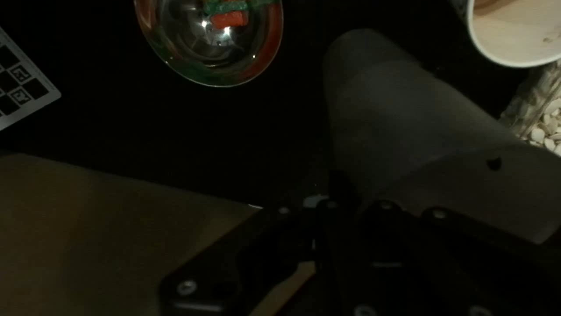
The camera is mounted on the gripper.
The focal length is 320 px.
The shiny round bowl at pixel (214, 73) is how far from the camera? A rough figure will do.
roughly 30 cm

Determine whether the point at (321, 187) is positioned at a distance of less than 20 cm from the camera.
nope

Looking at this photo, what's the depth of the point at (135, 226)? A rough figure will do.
roughly 40 cm

